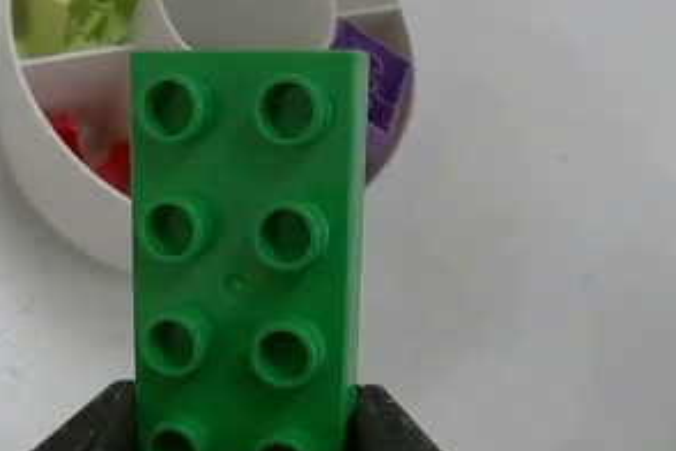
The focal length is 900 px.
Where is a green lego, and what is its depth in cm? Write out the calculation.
Location: (244, 136)
Endpoints: (134, 280), (357, 280)
Size in pixels = 357 - 134 = 223 px
Actual size: about 3.2 cm
Depth = focal length * actual size / size in pixels = 900 * 3.2 / 223 = 12.9 cm
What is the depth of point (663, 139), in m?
0.507
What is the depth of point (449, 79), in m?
0.462
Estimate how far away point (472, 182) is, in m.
0.452
